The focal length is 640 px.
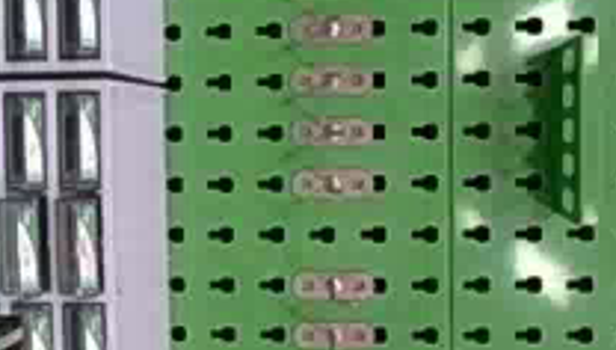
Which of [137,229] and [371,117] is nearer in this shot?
[137,229]

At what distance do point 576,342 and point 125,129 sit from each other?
0.464 m

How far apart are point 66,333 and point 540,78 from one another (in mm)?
480

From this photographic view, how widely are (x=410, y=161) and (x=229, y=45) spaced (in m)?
0.208

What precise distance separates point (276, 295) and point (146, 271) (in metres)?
0.135

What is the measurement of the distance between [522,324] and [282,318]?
0.233 m

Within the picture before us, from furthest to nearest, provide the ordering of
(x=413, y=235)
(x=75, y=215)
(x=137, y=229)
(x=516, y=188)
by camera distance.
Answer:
1. (x=413, y=235)
2. (x=516, y=188)
3. (x=137, y=229)
4. (x=75, y=215)

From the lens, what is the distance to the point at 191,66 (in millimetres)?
625

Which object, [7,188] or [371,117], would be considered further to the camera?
[371,117]

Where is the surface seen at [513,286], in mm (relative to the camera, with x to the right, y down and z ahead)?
(199, 107, 623)

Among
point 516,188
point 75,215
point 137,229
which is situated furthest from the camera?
point 516,188

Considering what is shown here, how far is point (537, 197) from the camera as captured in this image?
2.018ft

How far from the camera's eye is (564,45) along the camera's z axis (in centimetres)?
56.7

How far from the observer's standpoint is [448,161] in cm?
61.8

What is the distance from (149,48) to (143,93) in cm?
4.4

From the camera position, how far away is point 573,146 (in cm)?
55.5

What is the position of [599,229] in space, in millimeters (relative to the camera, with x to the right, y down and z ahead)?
(279, 52, 614)

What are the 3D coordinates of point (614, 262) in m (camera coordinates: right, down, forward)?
(0.294, 0.084, 0.616)

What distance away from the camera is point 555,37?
0.604 meters

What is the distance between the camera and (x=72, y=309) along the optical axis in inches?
19.30

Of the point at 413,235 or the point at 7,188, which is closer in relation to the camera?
the point at 7,188

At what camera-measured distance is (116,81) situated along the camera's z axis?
19.59 inches

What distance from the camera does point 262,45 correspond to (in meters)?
0.619
